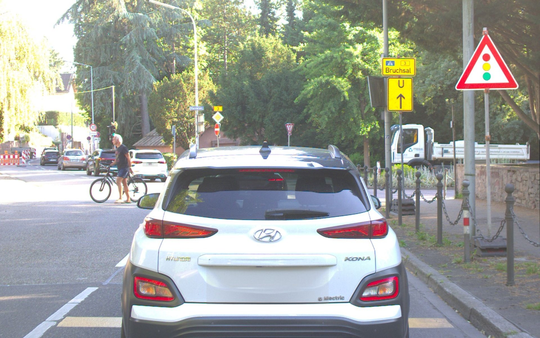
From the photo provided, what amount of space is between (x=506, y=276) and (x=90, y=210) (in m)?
14.0

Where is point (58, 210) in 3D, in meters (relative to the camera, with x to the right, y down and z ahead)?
(-4.99, 1.06, 22.92)

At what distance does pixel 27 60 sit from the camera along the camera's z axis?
117 feet

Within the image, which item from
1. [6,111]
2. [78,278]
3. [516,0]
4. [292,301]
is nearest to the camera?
[292,301]

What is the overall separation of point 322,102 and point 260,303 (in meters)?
54.0

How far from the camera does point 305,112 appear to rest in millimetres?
59552

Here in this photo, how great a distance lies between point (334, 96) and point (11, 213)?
37.1 metres

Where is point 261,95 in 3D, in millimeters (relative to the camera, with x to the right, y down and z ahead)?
(-395, -4272, 59447)

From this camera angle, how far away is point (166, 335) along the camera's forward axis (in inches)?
215

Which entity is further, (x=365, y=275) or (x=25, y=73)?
(x=25, y=73)

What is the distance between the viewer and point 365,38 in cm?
5814

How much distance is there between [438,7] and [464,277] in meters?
12.8

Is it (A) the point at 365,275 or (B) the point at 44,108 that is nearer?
(A) the point at 365,275

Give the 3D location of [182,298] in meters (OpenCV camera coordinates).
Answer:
(-0.49, 0.75, 5.47)

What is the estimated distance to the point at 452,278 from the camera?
10.8 metres

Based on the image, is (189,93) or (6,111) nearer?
(6,111)

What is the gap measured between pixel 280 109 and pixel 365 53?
7.05m

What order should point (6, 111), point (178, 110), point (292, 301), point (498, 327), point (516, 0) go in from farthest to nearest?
point (178, 110), point (6, 111), point (516, 0), point (498, 327), point (292, 301)

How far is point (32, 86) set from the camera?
33.5 meters

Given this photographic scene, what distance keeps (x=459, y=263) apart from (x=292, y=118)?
156 feet

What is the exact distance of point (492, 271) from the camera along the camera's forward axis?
11.3 metres

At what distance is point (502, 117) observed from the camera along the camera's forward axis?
179ft

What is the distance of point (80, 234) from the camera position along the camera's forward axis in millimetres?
17435
